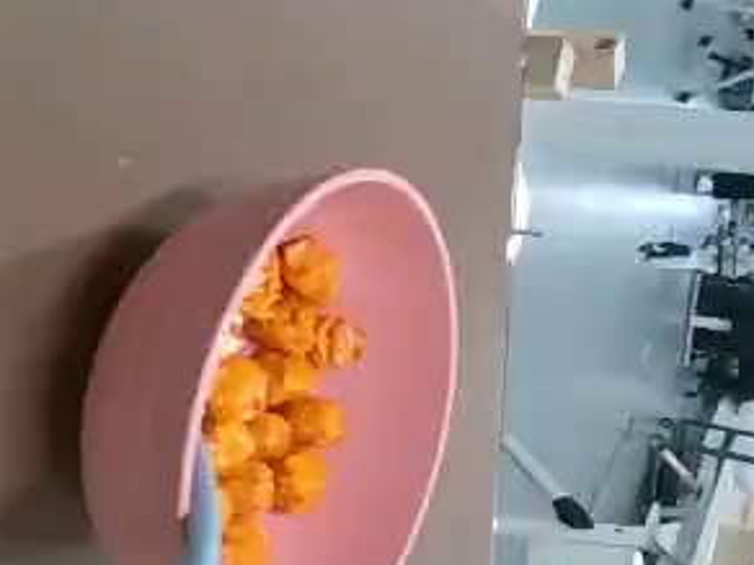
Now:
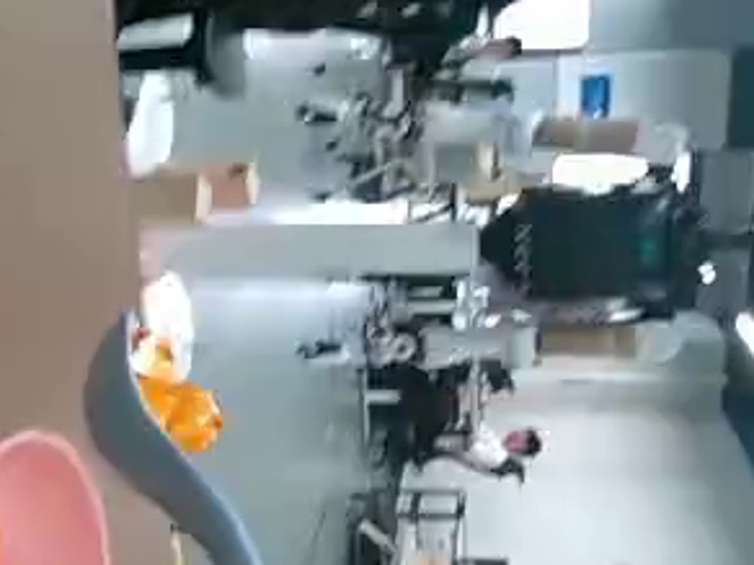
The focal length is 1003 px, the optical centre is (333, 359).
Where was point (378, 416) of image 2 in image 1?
[702, 342]
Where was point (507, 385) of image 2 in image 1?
out of view
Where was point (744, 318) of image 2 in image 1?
out of view
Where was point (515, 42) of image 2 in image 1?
out of view
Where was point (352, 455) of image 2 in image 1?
[666, 379]
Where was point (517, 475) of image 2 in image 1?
out of view
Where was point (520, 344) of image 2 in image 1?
out of view
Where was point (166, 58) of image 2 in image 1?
out of view
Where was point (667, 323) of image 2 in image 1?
out of view
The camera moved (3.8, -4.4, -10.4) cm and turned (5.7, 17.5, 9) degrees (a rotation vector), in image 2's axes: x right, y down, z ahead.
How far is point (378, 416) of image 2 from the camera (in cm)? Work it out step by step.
Match in image 1: (702, 342)
Lens distortion: small
Corrected for the turn = (702, 342) rotated by (-5.7, -17.5, -9) degrees = (382, 409)
Parallax in y = 409 - 416 = -7 px, too small to triangulate
Depth by eye: about 725.3 cm
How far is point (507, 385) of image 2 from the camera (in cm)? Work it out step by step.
Match in image 1: out of view, so can't triangulate
Depth by eye: about 821.0 cm
